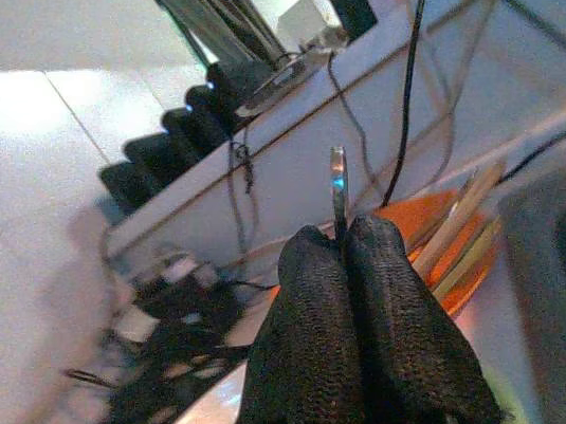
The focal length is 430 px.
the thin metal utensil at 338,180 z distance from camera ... 101 mm.
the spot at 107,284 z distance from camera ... 764 mm.
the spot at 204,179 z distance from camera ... 640 mm.
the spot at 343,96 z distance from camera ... 523 mm.
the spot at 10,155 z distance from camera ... 746 mm.
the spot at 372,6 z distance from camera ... 524 mm.
